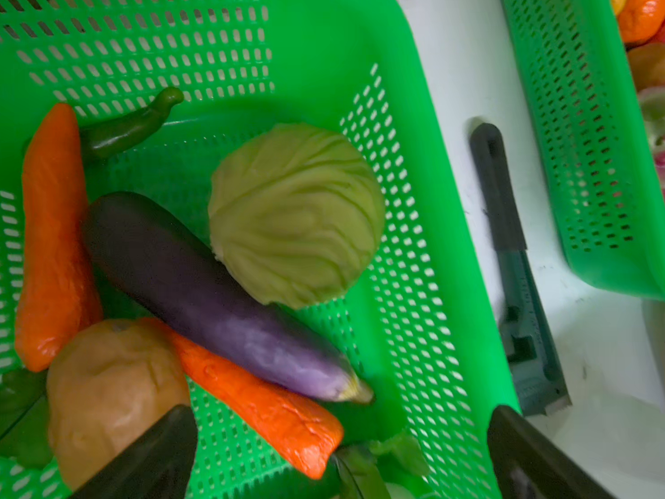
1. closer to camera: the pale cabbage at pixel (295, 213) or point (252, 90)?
The pale cabbage at pixel (295, 213)
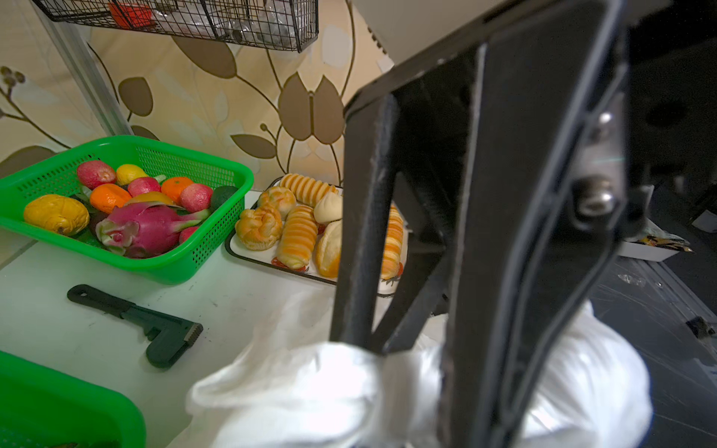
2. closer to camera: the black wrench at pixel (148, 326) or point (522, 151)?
Point (522, 151)
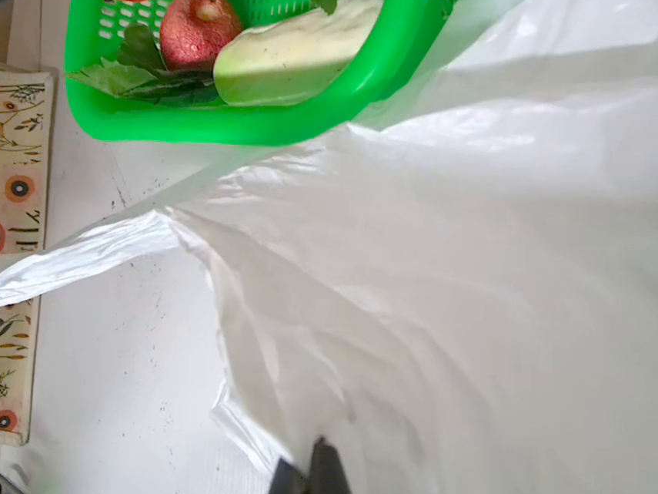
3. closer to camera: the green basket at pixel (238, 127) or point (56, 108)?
The green basket at pixel (238, 127)
